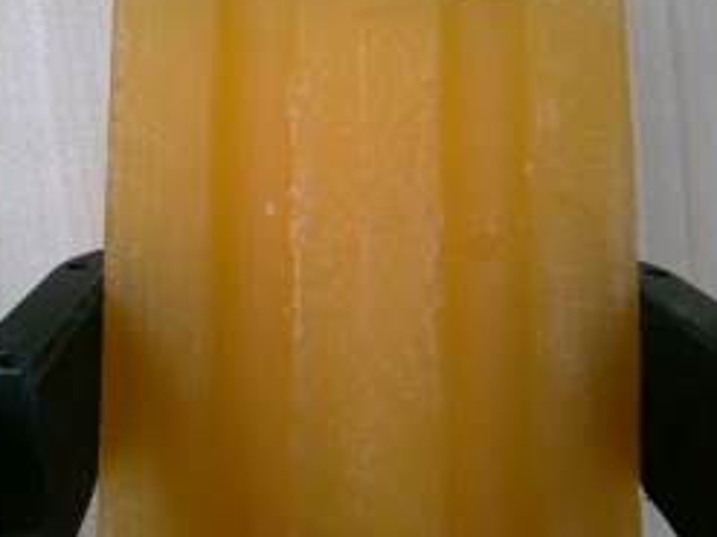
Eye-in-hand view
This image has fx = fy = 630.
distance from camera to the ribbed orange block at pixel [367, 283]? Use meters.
0.077 meters.

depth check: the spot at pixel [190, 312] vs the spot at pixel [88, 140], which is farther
The spot at pixel [88, 140].

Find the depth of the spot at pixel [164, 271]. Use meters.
0.076 meters.

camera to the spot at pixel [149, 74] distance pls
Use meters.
0.076 meters.

